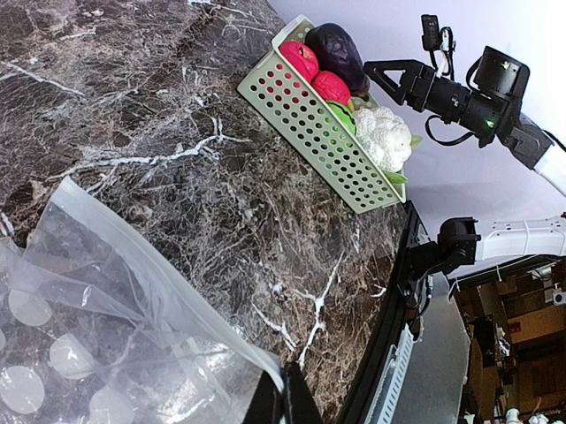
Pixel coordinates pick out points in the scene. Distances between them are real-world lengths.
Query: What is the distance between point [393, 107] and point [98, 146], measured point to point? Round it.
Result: roughly 63 cm
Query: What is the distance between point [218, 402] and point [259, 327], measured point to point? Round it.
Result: roughly 9 cm
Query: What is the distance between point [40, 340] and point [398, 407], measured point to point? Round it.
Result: roughly 47 cm
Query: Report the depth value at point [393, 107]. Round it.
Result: roughly 64 cm
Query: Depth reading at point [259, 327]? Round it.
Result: roughly 27 cm
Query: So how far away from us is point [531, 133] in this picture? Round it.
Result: roughly 29 cm
